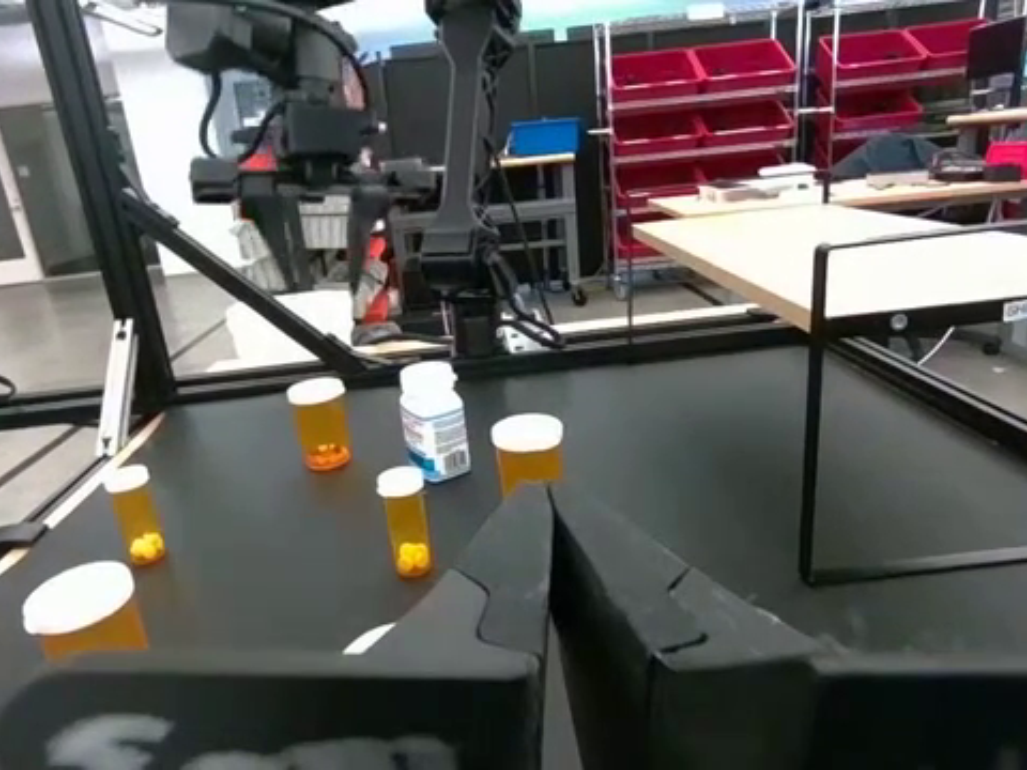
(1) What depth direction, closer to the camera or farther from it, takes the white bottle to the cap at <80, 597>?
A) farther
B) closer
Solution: B
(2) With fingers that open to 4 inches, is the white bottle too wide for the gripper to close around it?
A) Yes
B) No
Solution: B
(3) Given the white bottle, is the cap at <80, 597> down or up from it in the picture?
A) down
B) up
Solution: A
